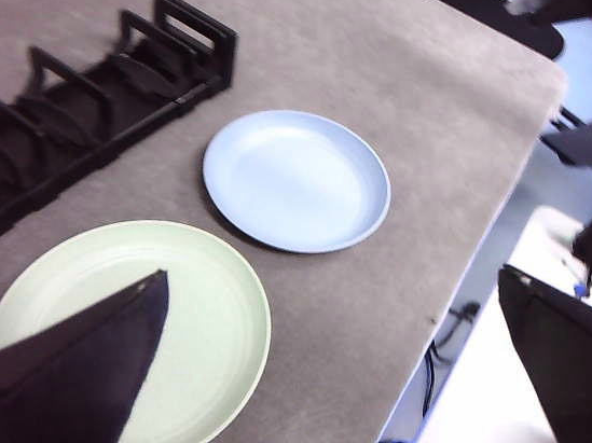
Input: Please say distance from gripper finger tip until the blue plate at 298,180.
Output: roughly 411 mm
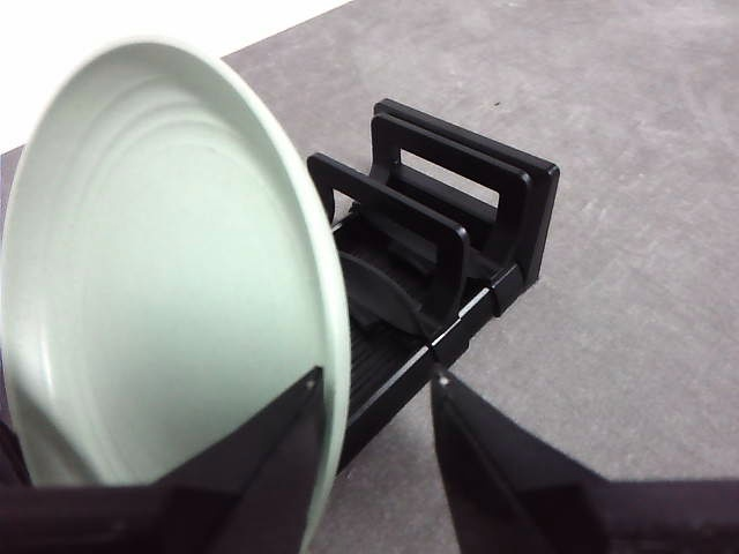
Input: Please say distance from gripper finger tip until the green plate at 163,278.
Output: roughly 104 mm
